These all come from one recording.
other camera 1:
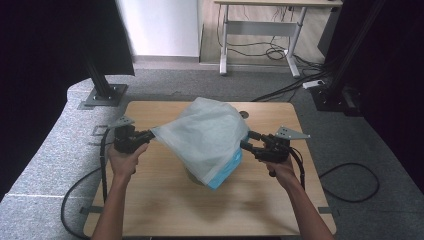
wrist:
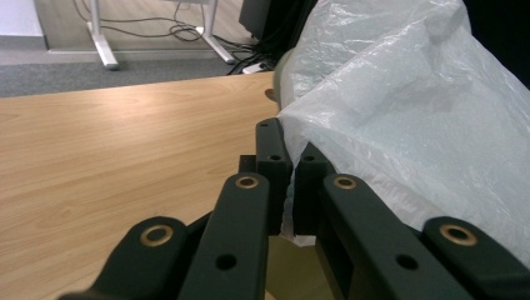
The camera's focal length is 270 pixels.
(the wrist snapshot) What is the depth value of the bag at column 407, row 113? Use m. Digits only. 0.133
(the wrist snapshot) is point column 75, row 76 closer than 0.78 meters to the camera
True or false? False.
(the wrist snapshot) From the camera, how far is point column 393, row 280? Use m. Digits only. 0.047
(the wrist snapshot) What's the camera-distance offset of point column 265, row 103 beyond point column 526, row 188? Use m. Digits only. 0.393
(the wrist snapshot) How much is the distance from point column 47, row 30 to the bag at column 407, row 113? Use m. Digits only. 1.995
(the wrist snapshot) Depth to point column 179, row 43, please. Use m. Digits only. 1.889
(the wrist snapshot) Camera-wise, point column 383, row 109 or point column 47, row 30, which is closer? point column 383, row 109
